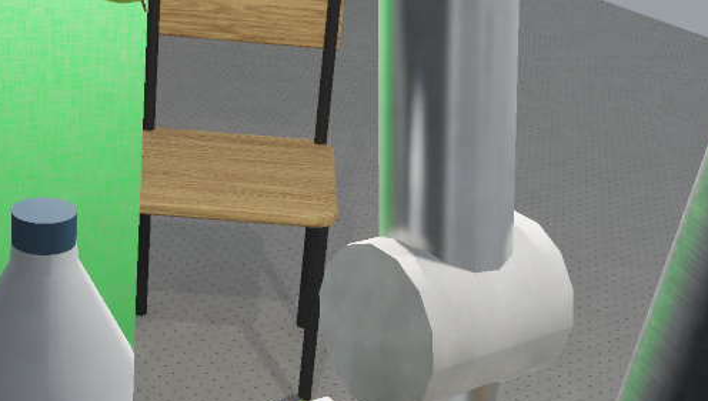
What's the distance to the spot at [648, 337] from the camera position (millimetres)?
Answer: 363
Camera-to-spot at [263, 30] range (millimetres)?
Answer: 2798
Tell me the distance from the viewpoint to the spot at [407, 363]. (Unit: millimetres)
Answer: 753
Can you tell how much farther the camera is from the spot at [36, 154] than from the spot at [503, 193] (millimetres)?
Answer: 465
